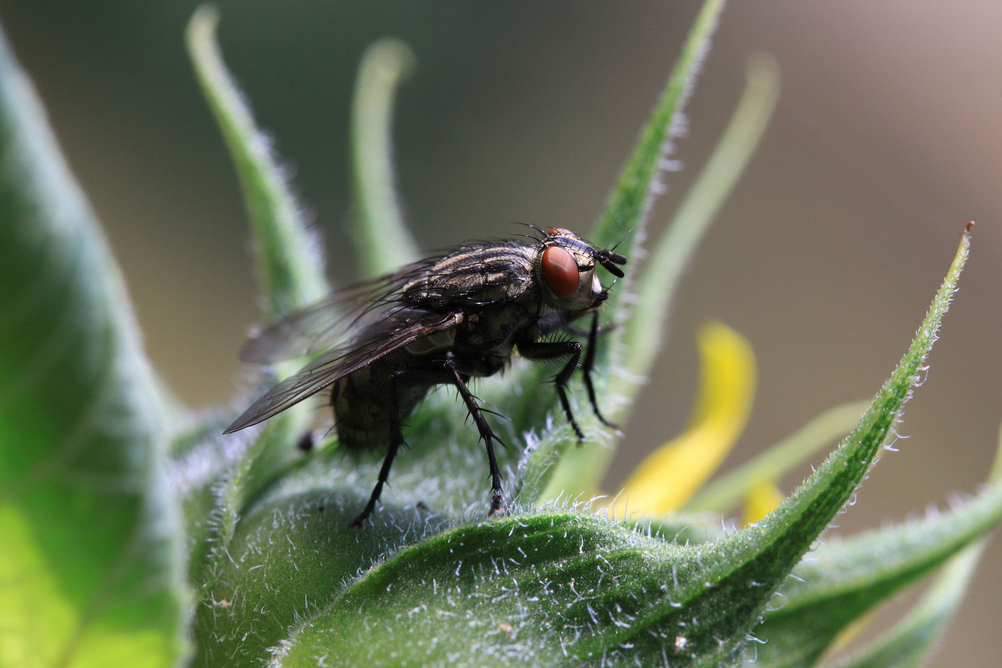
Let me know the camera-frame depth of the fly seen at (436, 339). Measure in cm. Around 3.6 centimetres.
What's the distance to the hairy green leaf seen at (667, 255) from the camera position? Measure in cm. Around 3.8 centimetres.
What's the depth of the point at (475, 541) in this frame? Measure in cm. Around 2.8 centimetres.
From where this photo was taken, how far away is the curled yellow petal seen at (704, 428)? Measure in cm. Around 4.3 centimetres.
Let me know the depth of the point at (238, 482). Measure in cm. Around 3.0 centimetres.
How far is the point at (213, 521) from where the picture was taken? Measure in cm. Around 3.0 centimetres.
